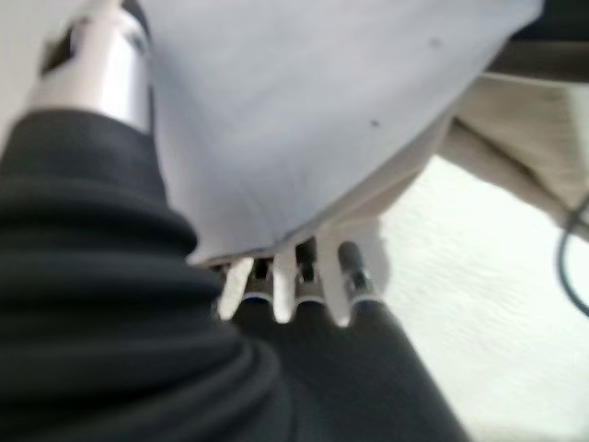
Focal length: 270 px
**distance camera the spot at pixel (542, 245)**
From where the picture was taken, the spot at pixel (542, 245) is about 11.2 inches away.

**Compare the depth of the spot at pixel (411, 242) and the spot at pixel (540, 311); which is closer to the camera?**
In the depth comparison of the spot at pixel (411, 242) and the spot at pixel (540, 311), the closer one is the spot at pixel (411, 242).

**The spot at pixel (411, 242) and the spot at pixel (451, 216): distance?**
Between the spot at pixel (411, 242) and the spot at pixel (451, 216), the distance is 1.8 inches.

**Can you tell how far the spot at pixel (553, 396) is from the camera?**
The spot at pixel (553, 396) has a depth from the camera of 12.0 inches.

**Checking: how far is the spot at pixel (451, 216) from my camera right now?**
The photo places the spot at pixel (451, 216) at a depth of 10.2 inches.

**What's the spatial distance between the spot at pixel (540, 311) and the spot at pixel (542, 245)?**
Straight-line distance, the spot at pixel (540, 311) to the spot at pixel (542, 245): 2.9 inches.

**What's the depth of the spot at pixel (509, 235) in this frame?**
The depth of the spot at pixel (509, 235) is 10.9 inches.

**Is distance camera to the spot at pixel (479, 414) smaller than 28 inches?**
Yep

